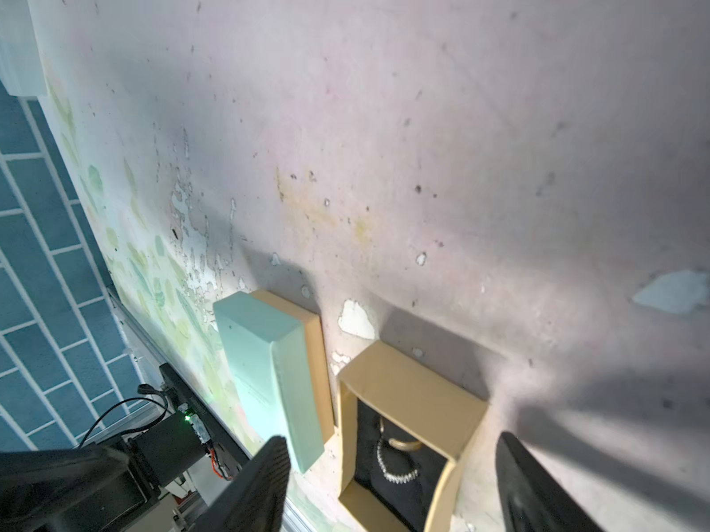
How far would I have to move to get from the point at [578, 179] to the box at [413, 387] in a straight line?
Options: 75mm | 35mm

75mm

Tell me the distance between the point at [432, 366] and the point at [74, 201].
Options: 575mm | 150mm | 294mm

575mm

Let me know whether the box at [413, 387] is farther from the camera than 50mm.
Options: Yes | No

Yes

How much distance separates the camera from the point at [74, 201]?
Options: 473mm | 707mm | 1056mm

473mm

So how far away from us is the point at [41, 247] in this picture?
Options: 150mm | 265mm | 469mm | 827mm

469mm

